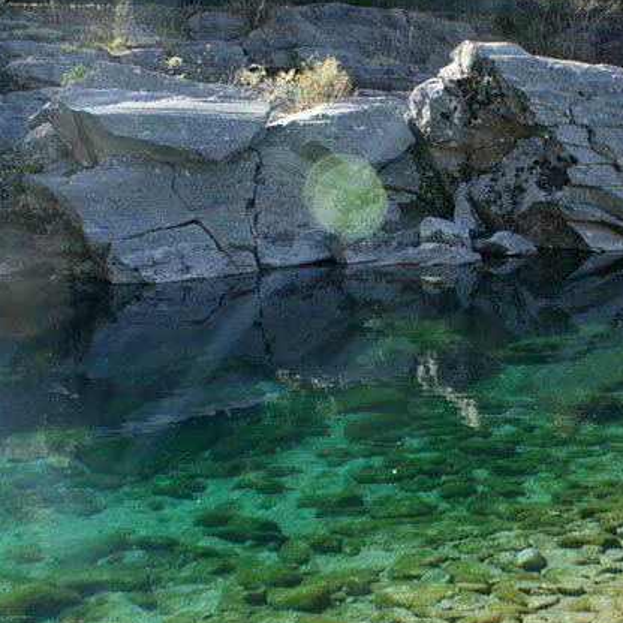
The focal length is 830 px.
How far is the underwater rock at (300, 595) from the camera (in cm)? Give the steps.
Edges: (267, 603), (332, 591)
True size ~ 33.7 cm
Size in pixels = sqrt((332 - 267)**2 + (603 - 591)**2) = 66 px
Distance = focal length * true size / size in pixels = 830 * 33.7 / 66 = 423.8 cm
